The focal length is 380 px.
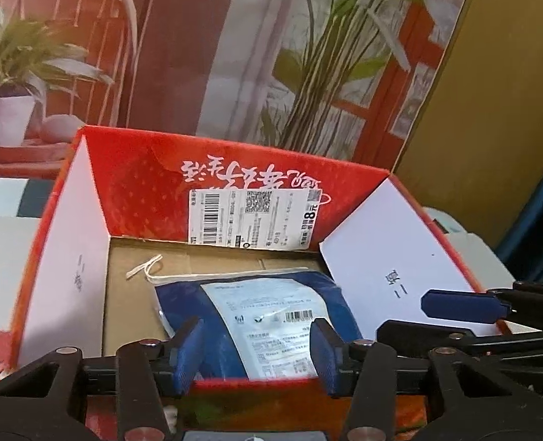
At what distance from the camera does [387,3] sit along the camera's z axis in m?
0.51

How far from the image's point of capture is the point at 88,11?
407mm

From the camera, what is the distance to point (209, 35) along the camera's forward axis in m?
0.49

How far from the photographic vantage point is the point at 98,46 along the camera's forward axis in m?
0.44

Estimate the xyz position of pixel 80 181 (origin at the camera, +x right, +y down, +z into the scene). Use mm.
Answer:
(-143, -31, 256)

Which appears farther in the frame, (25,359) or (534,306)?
(534,306)

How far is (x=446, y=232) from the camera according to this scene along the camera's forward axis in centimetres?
61.7

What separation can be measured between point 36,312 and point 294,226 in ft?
0.92

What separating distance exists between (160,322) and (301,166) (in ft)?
0.62

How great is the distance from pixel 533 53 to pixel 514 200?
0.30 meters

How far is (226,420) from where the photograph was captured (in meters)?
0.15

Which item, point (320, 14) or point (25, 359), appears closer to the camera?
point (25, 359)

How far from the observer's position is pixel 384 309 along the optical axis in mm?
319

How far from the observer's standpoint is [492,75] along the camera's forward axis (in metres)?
0.58

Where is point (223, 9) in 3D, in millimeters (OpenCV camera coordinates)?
(-65, -297, 466)

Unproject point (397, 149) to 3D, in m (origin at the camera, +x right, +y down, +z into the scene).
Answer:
(0.246, -0.140, 0.701)

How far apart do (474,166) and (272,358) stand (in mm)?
614

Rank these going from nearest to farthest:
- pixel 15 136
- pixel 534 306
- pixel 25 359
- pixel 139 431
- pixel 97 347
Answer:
pixel 139 431 < pixel 25 359 < pixel 534 306 < pixel 97 347 < pixel 15 136

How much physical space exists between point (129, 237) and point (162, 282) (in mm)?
58

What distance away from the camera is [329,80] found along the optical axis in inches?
22.85

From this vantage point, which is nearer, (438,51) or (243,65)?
(243,65)

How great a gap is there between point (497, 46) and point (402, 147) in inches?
11.22

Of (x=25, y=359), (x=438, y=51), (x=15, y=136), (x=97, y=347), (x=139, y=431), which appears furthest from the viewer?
(x=438, y=51)
